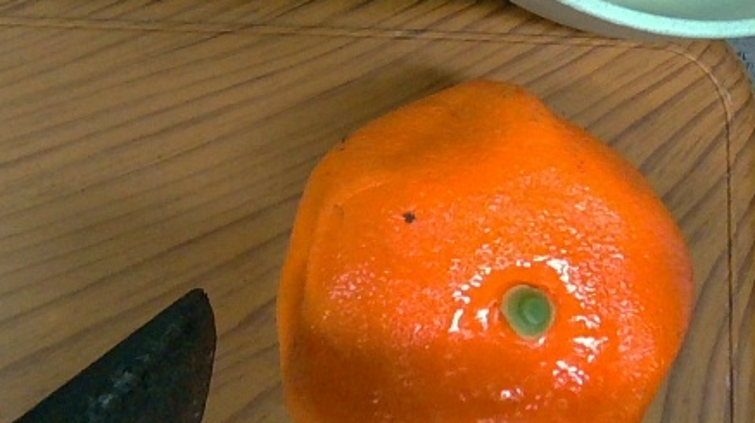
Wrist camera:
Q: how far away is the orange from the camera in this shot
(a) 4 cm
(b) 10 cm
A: b
